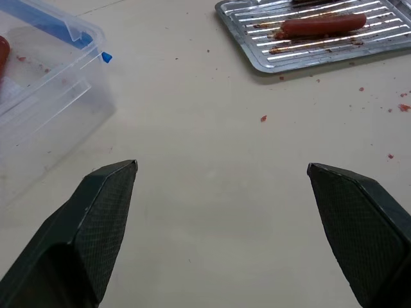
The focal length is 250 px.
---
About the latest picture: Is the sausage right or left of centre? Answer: Right.
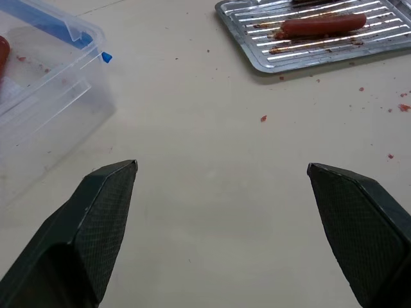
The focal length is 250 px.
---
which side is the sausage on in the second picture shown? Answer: Right.
